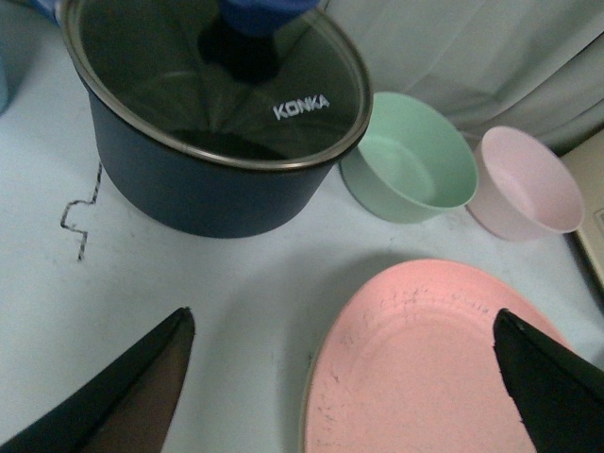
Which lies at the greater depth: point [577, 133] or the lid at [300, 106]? Point [577, 133].
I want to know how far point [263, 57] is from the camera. 21.0 centimeters.
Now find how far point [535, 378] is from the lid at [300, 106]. 16.2 centimeters.
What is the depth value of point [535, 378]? 8.4 centimeters.
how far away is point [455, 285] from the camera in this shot 27.5 centimeters.
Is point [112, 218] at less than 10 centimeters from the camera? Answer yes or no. No.
